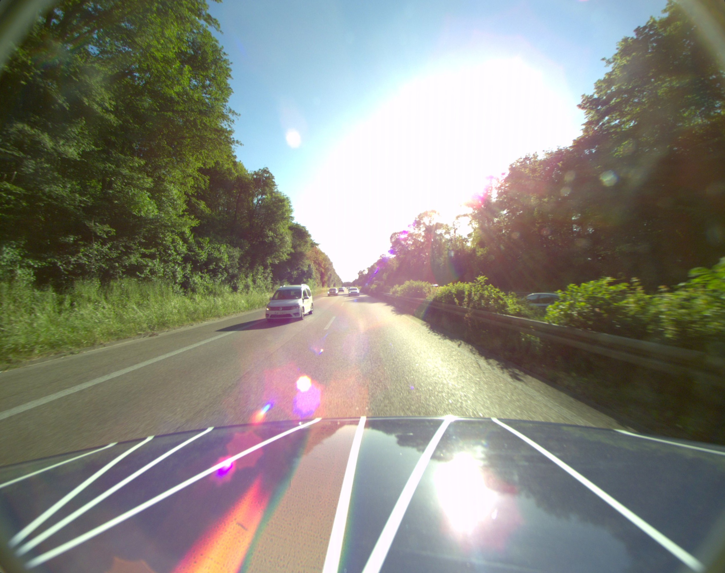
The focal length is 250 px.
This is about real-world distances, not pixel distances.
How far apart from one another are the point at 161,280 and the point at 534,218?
1521 inches

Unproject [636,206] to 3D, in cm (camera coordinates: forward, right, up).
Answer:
(1578, 1687, 510)

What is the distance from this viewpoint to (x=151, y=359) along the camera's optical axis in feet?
21.7

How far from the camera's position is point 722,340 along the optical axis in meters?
2.60

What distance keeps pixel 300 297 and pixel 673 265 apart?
908 inches

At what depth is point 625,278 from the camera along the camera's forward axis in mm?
19525

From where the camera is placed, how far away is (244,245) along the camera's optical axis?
88.1 feet

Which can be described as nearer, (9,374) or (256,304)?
(9,374)

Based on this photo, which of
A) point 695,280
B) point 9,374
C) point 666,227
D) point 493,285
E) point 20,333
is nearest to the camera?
point 9,374

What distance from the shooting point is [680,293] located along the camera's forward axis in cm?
1569

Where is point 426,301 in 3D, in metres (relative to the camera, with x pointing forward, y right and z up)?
(14.00, 3.43, -0.64)

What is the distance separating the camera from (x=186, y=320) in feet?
39.8

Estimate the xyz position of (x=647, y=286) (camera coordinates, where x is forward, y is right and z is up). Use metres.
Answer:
(17.44, 19.44, 0.23)

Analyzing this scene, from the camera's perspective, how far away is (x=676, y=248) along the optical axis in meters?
15.9

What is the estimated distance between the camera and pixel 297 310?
1239cm

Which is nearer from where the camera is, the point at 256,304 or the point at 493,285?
the point at 256,304

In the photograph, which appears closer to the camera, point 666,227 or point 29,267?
point 29,267

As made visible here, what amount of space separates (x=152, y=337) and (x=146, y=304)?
478cm

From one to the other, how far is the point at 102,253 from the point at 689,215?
3391 cm

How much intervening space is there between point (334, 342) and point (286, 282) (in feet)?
127

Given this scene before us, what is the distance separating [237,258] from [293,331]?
17.6m

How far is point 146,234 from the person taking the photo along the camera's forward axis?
47.9 ft

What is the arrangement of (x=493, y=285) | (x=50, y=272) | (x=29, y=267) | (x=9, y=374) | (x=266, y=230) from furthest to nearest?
(x=493, y=285), (x=266, y=230), (x=50, y=272), (x=29, y=267), (x=9, y=374)
